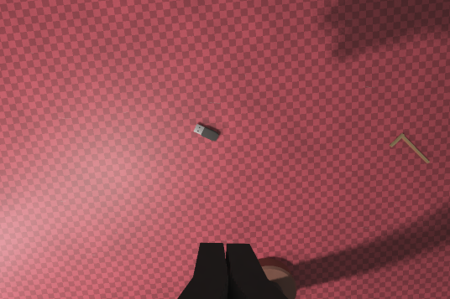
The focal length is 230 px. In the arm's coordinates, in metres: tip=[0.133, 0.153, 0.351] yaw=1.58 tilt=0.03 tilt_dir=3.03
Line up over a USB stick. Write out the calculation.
USB stick: pixel (206, 132)
Where the gripper would land: (206, 139)
Gap right in the picture ≈ 0.001 m
Gap up in the picture ≈ 0.011 m
Picture right, in the arm's axes = (cos(yaw), sin(yaw)) = (cos(1.58), sin(1.58)) = (-0.009, 1.000)
Picture up, in the arm's axes = (-sin(yaw), cos(yaw)) = (-1.000, -0.009)
Move = gap right · picture right + gap up · picture up = 0.001 · (-0.009, 1.000) + 0.011 · (-1.000, -0.009) = (-0.011, 0.001) m
Target = tip + move = (0.133, 0.153) + (-0.011, 0.001) = (0.122, 0.154) m
Distance to move = √((-0.011)² + 0.001²) = 0.011 m
Lined up before the move (within 0.02 m)? 0.011 < 0.02, so yes
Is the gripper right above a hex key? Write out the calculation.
Hex key: pixel (410, 145)
Where the gripper would land: (206, 139)
Gap right in the picture ≈ 0.296 m
Gap up in the picture ≈ 0.000 m
Picture right, in the arm's axes = (cos(yaw), sin(yaw)) = (cos(1.58), sin(1.58)) = (-0.009, 1.000)
Picture up, in the arm's axes = (-sin(yaw), cos(yaw)) = (-1.000, -0.009)
Move = gap right · picture right + gap up · picture up = 0.296 · (-0.009, 1.000) + 0.000 · (-1.000, -0.009) = (-0.003, 0.296) m
Target = tip + move = (0.133, 0.153) + (-0.003, 0.296) = (0.130, 0.449) m
Distance to move = √((-0.003)² + 0.296²) = 0.296 m
Lined up (within 0.02 m)? 0.296 ≥ 0.02, so no
